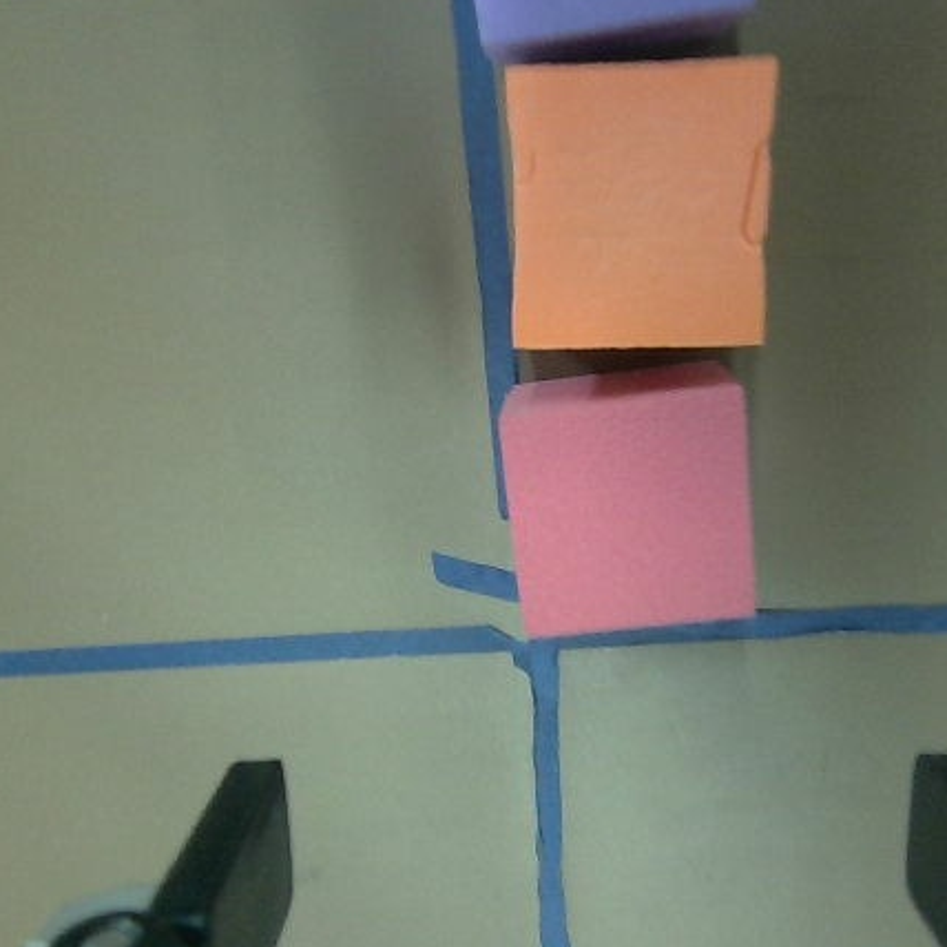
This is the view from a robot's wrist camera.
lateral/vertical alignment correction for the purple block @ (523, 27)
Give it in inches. left: 0.5 inches / up: 5.1 inches
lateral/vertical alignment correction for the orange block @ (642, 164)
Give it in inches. right: 0.5 inches / up: 4.0 inches
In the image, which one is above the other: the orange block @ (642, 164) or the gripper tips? the orange block @ (642, 164)
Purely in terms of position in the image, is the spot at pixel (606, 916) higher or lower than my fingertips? lower
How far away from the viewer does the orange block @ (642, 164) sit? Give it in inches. 9.1 inches
